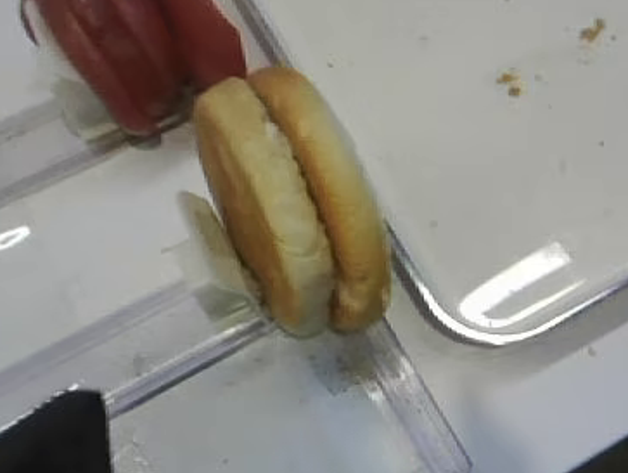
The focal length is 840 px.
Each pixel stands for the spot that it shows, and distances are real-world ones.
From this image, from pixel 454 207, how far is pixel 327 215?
9.9cm

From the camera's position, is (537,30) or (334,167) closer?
(334,167)

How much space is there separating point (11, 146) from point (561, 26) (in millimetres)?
237

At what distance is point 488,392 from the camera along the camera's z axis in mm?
305

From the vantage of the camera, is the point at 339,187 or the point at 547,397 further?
the point at 547,397

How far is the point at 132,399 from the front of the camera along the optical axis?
12.39 inches

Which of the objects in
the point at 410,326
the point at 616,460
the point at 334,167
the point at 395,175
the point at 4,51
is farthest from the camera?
the point at 4,51

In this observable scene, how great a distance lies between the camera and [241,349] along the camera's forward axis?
319mm

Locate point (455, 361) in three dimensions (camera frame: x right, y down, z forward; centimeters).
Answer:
(5.3, 4.6, 31.0)

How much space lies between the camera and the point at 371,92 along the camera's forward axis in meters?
0.356

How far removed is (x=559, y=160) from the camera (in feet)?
1.102

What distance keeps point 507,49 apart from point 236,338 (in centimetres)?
16.8

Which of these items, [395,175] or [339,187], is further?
[395,175]

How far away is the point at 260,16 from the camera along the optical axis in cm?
37.1

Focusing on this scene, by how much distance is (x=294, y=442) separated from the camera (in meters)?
0.303

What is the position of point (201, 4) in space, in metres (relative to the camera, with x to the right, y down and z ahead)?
(-0.040, -0.083, 0.309)

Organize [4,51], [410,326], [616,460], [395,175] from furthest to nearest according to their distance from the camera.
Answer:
[4,51]
[395,175]
[410,326]
[616,460]

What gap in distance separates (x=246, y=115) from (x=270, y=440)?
11.9 centimetres

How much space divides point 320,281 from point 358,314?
0.019 m

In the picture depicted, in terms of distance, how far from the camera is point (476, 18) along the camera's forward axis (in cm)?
36.7

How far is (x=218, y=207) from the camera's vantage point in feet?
0.986

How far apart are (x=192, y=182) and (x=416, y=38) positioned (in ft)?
0.373

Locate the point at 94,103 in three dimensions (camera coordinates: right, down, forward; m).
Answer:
(-0.082, -0.050, 0.327)
